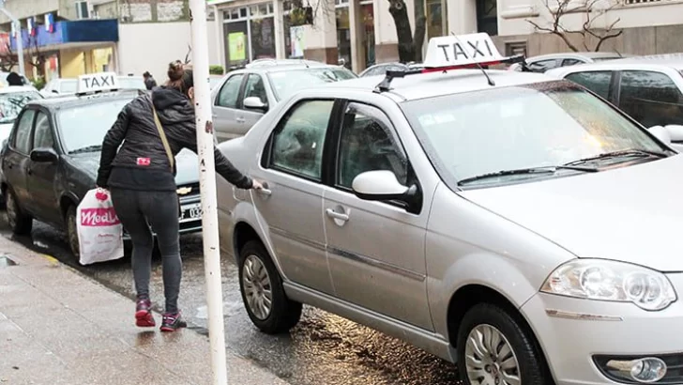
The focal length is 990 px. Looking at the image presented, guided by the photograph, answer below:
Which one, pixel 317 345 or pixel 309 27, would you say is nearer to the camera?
pixel 317 345

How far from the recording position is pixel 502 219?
15.1ft

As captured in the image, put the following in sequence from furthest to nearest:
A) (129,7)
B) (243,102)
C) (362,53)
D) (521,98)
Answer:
1. (129,7)
2. (362,53)
3. (243,102)
4. (521,98)

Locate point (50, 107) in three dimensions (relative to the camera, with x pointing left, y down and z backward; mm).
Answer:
(3154, -919, -10672)

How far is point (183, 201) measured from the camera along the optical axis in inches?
372

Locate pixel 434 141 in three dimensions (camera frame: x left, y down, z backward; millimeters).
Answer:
(-503, -276, -5316)

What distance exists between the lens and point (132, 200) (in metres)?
6.60

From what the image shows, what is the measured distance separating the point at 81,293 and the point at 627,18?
57.2ft

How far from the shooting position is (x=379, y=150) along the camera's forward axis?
5.58 m

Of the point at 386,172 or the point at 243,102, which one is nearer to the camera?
the point at 386,172

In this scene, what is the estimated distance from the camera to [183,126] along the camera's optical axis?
21.7ft

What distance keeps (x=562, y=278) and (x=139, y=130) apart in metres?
3.37

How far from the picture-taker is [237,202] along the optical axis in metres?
6.80

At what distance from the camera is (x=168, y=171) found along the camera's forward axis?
6570 millimetres

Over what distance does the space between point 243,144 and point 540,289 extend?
10.3 ft

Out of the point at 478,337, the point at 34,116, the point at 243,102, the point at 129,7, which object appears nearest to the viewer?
the point at 478,337

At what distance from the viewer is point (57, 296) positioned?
25.9ft

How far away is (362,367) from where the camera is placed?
243 inches

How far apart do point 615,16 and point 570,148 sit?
18.4 metres

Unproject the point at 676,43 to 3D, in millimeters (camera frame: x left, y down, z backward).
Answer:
(-7214, -3199, -21203)

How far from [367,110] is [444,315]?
55.2 inches

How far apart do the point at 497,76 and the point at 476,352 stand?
1966 mm
